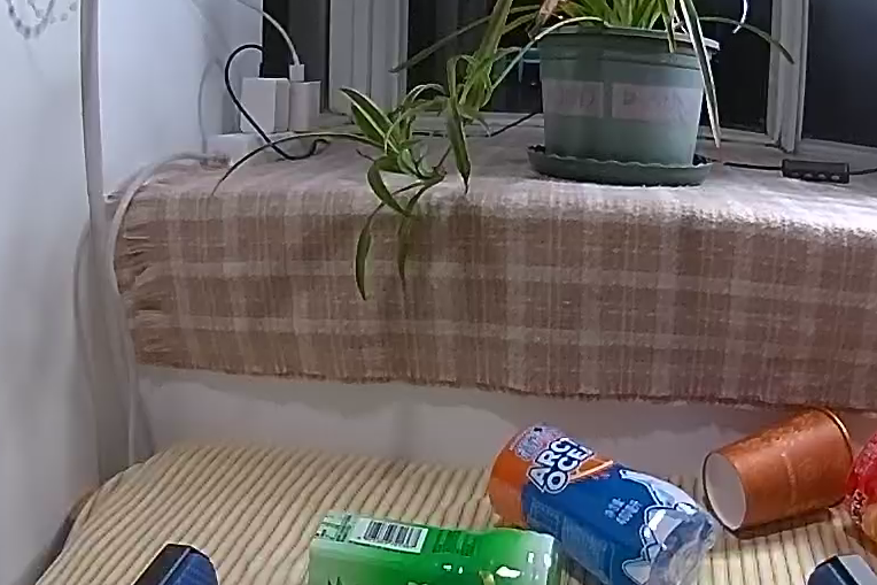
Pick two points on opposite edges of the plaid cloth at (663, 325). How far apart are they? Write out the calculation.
Physical size ~ 14.1 cm
Opposite edges: (659, 400), (673, 189)
Size in pixels = sqrt((673 - 659)**2 + (400 - 189)**2) = 211 px
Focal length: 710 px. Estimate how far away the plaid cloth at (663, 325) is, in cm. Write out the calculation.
Depth = focal length * physical size / size in pixels = 710 * 14.1 / 211 = 47.4 cm
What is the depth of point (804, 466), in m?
0.414
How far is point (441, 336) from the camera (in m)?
0.472
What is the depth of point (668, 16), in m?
0.457
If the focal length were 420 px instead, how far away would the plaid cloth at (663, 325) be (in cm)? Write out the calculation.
Depth = focal length * physical size / size in pixels = 420 * 14.1 / 211 = 28.1 cm
